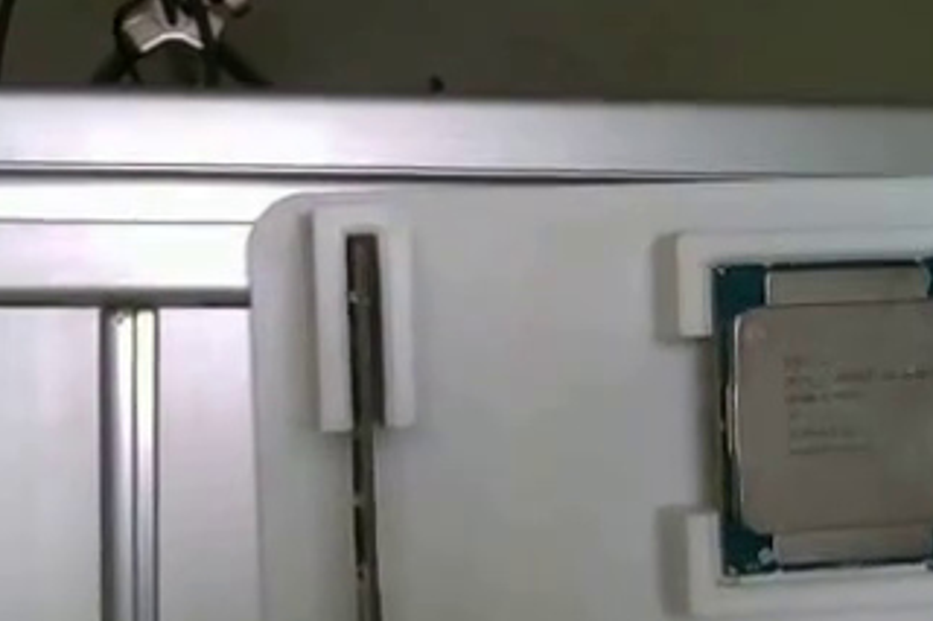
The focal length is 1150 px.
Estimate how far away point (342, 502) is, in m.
0.196
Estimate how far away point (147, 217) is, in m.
0.199
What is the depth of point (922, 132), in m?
0.208
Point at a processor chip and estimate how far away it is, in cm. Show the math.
Location: (844, 360)
Edge pixels: (840, 264), (852, 564)
Size in pixels = √((852 − 840)² + (564 − 264)²) = 300 px
Real size ≈ 5.0 cm
Depth = focal length × real size ÷ size in pixels = 1150 × 5.0 ÷ 300 = 19.2 cm
